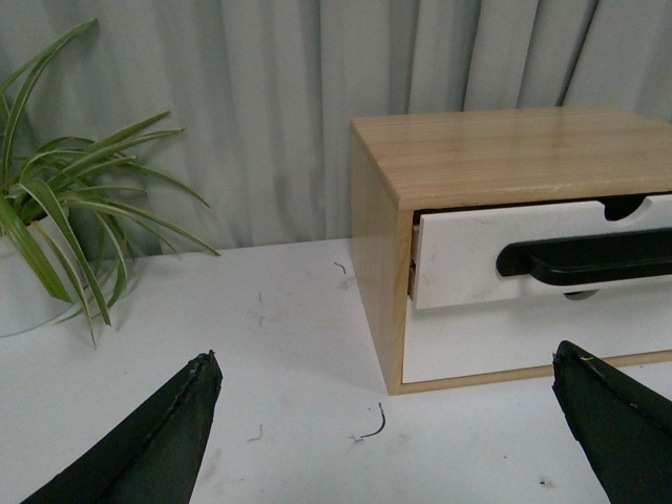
the drawer near (473, 257) range from camera - 31 cm.
the grey curtain near (253, 117) camera distance - 56 cm.
depth margin the white table near (285, 336) over the point at (332, 452) - 13 cm.
Euclidean the grey curtain near (253, 117)–the white table near (285, 336) - 29 cm.
dist the drawer near (473, 257) to the point at (47, 386) - 43 cm.
camera-to-potted plant near (63, 225) distance - 44 cm.
the point at (200, 84) → the potted plant near (63, 225) length - 24 cm.
the point at (200, 84) z-depth - 53 cm.
